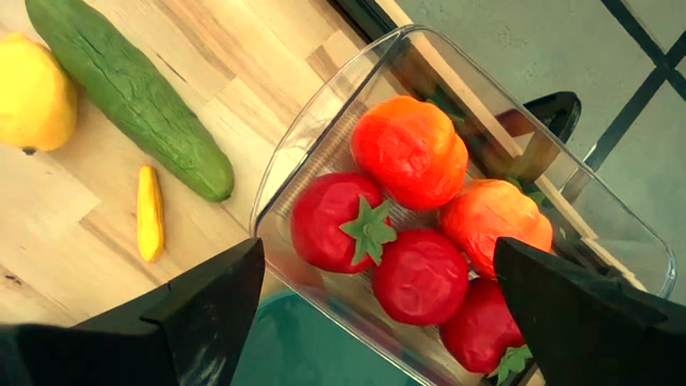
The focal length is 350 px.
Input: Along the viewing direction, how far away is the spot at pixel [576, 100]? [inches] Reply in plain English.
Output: Its depth is about 11.0 in.
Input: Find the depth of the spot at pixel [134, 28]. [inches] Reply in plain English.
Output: 9.9 in from the camera.
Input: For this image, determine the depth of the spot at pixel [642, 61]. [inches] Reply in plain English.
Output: It's about 55.0 in away.
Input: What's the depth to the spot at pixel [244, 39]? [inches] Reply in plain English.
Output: 10.5 in or so.
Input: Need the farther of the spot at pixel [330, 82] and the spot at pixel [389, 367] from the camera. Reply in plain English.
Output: Probably the spot at pixel [389, 367].
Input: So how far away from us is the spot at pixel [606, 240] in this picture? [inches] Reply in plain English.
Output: Estimated at 10.7 in.
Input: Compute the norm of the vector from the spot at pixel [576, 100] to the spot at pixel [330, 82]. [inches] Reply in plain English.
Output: Best guess: 8.6 in.
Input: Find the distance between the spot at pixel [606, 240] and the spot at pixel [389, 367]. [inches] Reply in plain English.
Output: Approximately 7.8 in.
